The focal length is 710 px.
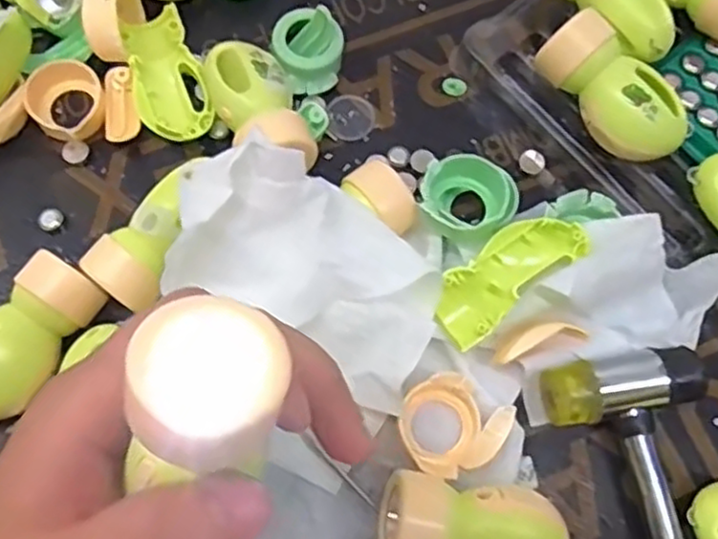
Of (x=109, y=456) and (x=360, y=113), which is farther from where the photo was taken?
(x=360, y=113)

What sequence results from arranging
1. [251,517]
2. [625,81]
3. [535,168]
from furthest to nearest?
1. [535,168]
2. [625,81]
3. [251,517]

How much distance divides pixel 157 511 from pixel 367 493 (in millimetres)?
152

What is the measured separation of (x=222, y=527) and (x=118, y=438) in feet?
0.105

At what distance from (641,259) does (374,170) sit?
0.366ft

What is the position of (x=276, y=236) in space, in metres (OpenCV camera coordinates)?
(-0.030, -0.012, 0.263)

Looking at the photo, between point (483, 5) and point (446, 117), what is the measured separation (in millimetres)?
63

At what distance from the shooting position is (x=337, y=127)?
33.1cm

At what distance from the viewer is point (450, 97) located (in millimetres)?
339

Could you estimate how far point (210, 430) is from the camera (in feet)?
0.425

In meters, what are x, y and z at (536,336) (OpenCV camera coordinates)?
(0.071, 0.027, 0.285)

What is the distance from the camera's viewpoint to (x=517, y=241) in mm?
291

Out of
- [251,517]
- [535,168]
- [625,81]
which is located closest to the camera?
[251,517]

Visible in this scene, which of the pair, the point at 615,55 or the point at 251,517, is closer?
the point at 251,517

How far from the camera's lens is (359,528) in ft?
0.911

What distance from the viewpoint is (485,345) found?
0.967 ft

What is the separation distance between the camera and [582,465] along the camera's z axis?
11.38 inches

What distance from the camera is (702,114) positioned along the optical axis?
1.043 feet

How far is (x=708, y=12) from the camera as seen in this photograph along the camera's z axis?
312mm

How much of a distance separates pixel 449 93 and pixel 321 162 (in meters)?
0.071

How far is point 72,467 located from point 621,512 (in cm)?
21.9

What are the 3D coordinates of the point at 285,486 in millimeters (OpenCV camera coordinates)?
(-29, 85, 277)

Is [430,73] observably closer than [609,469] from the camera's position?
No
